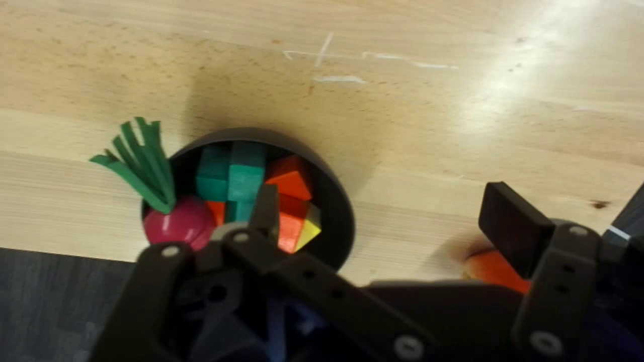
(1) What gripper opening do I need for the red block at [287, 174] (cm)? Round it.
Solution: Close to 4 cm.
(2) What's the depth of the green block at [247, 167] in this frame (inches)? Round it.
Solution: The green block at [247, 167] sits about 11 in away.
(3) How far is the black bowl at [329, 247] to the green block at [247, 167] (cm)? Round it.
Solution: 10 cm
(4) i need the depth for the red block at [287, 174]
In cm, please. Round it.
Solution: The depth is 30 cm.
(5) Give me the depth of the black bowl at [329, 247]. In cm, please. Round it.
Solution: The camera is 32 cm from the black bowl at [329, 247].
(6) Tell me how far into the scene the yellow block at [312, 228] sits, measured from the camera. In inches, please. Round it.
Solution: 12 in from the camera.
